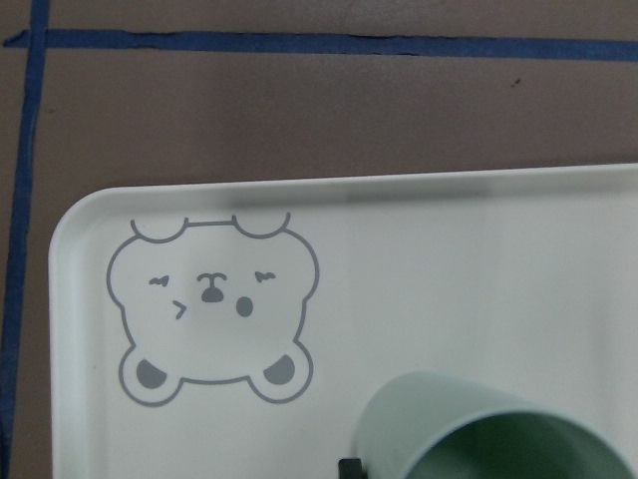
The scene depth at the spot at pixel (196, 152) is 227 millimeters.
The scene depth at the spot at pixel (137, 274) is 224 millimeters.
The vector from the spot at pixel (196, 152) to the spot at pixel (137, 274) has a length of 67 millimeters.
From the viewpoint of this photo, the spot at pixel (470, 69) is 223 millimeters away.
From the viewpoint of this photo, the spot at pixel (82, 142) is 230 millimeters away.
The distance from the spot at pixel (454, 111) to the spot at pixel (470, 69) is 22 millimeters.
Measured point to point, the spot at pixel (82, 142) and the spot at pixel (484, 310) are 213 millimeters apart.
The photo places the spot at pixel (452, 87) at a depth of 223 millimeters.
